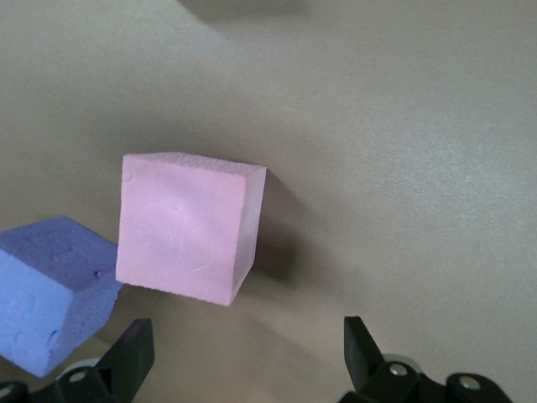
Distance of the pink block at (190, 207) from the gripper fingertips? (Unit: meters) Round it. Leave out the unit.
0.06
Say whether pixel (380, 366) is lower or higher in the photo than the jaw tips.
lower
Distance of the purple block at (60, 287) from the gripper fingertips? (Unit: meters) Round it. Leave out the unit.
0.10
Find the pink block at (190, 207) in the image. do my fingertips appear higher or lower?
lower
